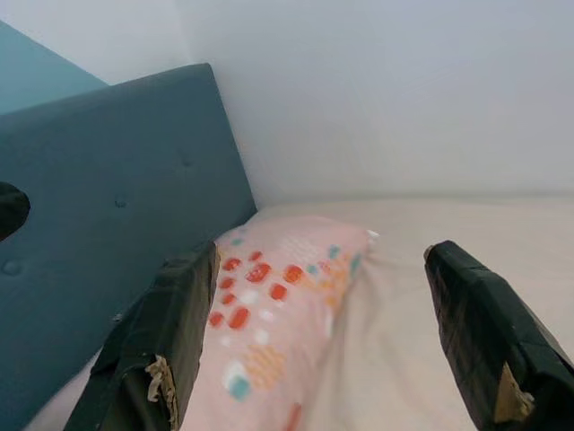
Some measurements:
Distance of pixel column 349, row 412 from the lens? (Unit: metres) 0.489 metres
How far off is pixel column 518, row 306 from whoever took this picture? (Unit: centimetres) 7.1 centimetres
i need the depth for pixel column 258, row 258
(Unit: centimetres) 60.8 centimetres
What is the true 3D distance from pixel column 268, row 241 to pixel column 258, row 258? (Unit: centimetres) 4.9 centimetres
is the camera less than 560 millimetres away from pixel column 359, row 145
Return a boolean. false
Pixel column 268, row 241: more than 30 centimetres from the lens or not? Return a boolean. true
